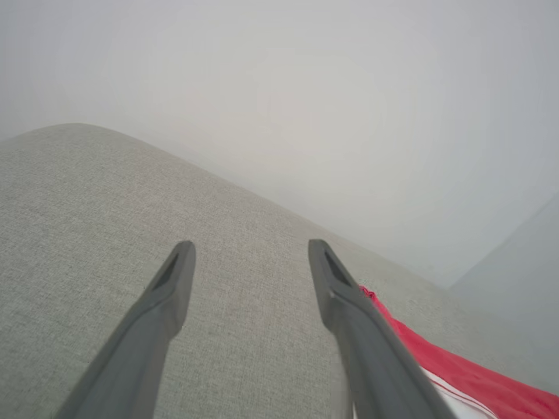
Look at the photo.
* **the point at <10, 220> z distance from camera:** 21 cm
* **camera-to-point at <543, 65> distance:** 55 cm
* **the point at <406, 120>/the point at <146, 228> closer to camera:** the point at <146, 228>
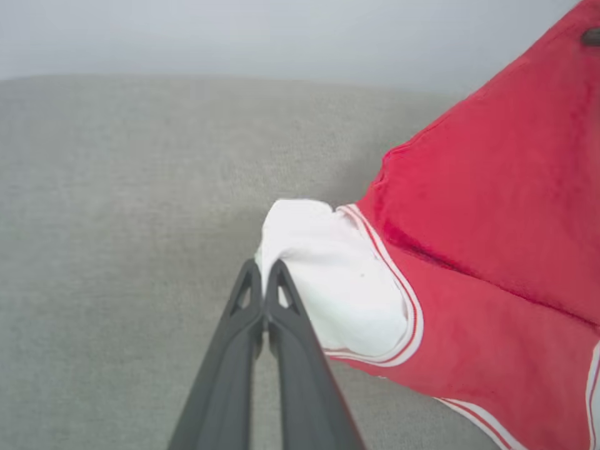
* **the point at <59, 131> z distance from camera:** 27 cm
* **camera-to-point at <380, 120> distance:** 36 cm
* **the point at <9, 146>/the point at <167, 387> closer to camera:** the point at <167, 387>
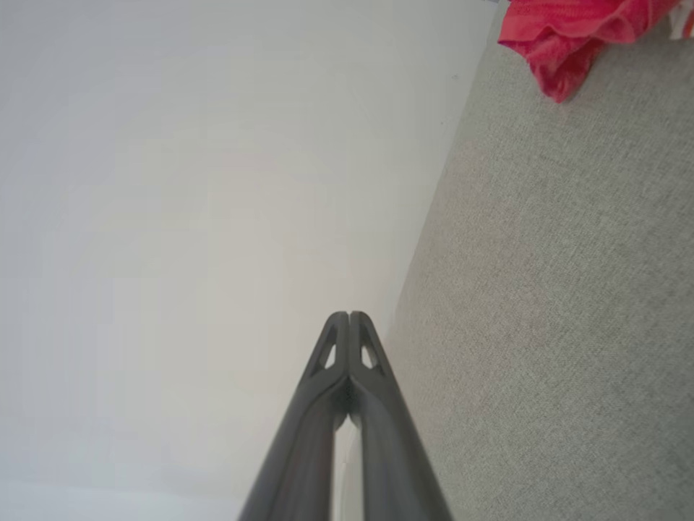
* **the point at <689, 375> z distance from camera:** 12 cm
* **camera-to-point at <439, 215> distance:** 36 cm
* **the point at <610, 399>/the point at <421, 281> closer to camera:** the point at <610, 399>
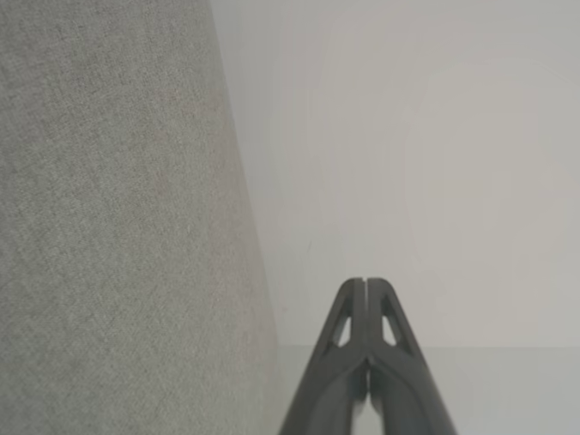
* **the point at <30, 24> z distance from camera:** 17 cm
* **camera-to-point at <170, 57> distance:** 27 cm
* **the point at <9, 379>/the point at <93, 135> closer to camera:** the point at <9, 379>
